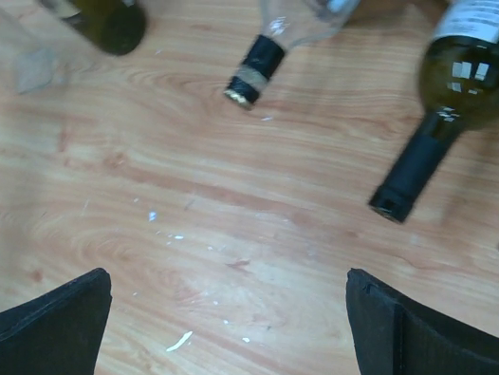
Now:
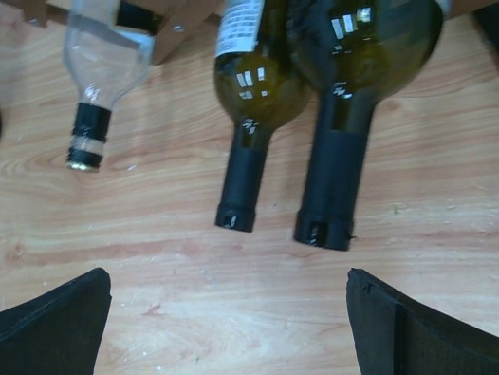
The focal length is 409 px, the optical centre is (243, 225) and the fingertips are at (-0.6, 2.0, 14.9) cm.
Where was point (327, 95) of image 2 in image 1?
out of view
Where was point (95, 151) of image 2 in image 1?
[258, 88]
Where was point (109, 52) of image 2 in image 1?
out of view
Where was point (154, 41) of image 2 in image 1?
[358, 0]
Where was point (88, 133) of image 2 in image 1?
[259, 68]
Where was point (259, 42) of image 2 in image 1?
out of view
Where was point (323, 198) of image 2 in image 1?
out of view
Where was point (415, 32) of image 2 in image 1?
out of view
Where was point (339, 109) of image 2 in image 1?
out of view
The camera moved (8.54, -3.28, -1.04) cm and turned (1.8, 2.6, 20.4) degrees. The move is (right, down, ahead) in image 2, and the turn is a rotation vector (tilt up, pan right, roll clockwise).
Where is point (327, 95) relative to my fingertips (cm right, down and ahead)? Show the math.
Match in image 1: out of view, so can't triangulate
Estimated depth ≈ 19.6 cm
Right of the camera = (x - centre x) × depth / focal length = (327 - 243) × 19.6 / 409 = 4.0 cm
Down from the camera = (y - centre y) × depth / focal length = (95 - 225) × 19.6 / 409 = -6.2 cm
From the fingertips = (right, down, depth) - fingertips = (4.0, -6.2, 19.6) - (-0.6, 2.0, 14.9) = (4.6, -8.2, 4.7) cm
Is that point where the fingertips would close? no
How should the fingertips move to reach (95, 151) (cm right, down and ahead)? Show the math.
Match in image 1: (258, 88)
Lens distortion: small
With the camera's turn undone = (258, 88) rotated by (-1.8, -2.6, -20.4) degrees = (194, 108)
Shift in x = 194 - 95 = 99 px
Pixels from centre = 194 - 243 = -49 px
Depth = (focal length × move right - pixels from centre × move ahead) / shift = (409 × 8.54 - (-49) × (-1.04)) / 99 = (3492.86 - 50.96) / 99 = 3441.9 / 99 = 34.8 cm
Right of the camera = (x - centre x) × depth / focal length = (95 - 243) × 34.8 / 409 = -12.6 cm
Down from the camera = (y - centre y) × depth / focal length = (151 - 225) × 34.8 / 409 = -6.3 cm
From the fingertips = (right, down, depth) - fingertips = (-12.6, -6.3, 34.8) - (-0.6, 2.0, 14.9) = (-12.0, -8.3, 19.9) cm
Is that point where the fingertips would close? no
